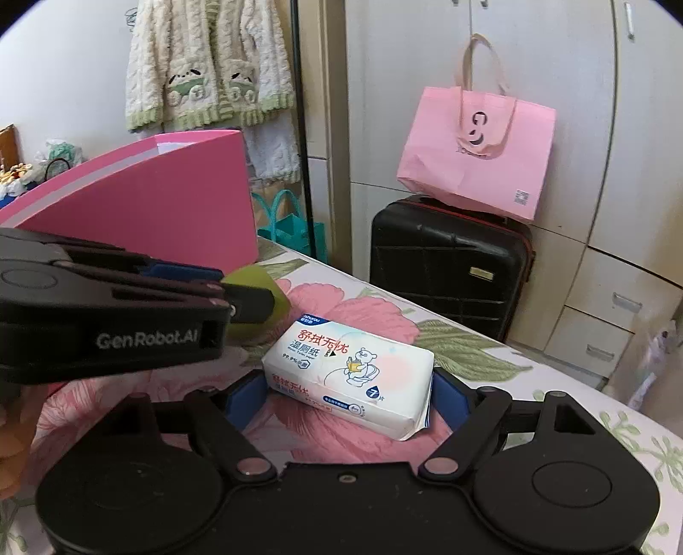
Find the depth of pixel [338, 99]. In m, please. About 0.952 m.
Report the depth value at pixel [275, 138]. In m, please. About 1.039 m.
Quick one: pixel [216, 421] or pixel [122, 139], which is farther out from the camera? Pixel [122, 139].
